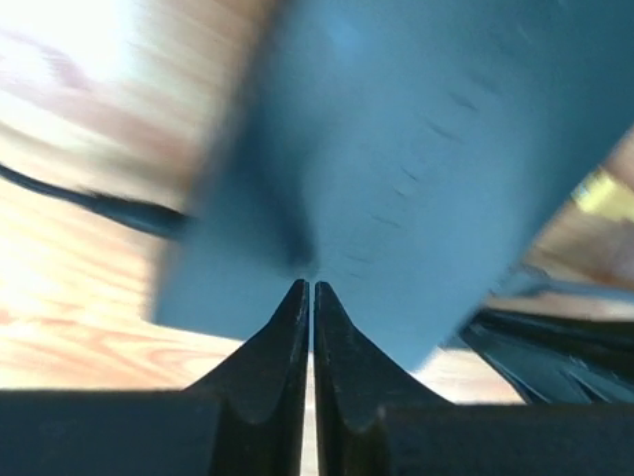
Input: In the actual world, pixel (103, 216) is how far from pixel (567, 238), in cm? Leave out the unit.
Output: 16.4
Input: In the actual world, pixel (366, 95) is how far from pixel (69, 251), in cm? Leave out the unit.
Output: 10.8
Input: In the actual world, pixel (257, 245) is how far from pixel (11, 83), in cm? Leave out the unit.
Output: 7.3
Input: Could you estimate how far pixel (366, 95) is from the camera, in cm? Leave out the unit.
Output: 11.1
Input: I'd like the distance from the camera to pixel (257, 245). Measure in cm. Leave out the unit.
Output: 13.6
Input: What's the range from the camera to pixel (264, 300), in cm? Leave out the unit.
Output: 14.8
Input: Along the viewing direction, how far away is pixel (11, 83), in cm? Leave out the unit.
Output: 13.0
